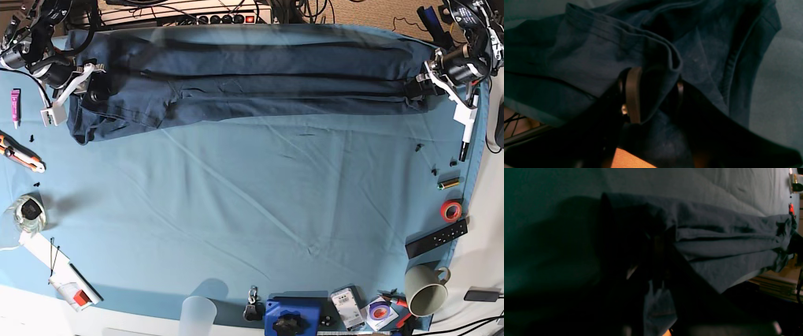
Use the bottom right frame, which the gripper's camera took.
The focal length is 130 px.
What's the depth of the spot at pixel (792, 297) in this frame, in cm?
69.2 cm.
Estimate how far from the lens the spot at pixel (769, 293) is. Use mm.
779 mm.
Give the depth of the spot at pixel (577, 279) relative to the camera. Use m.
0.102 m.
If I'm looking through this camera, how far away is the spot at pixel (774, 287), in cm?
75.3 cm.
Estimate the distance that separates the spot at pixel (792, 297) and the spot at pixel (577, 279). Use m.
1.038 m.
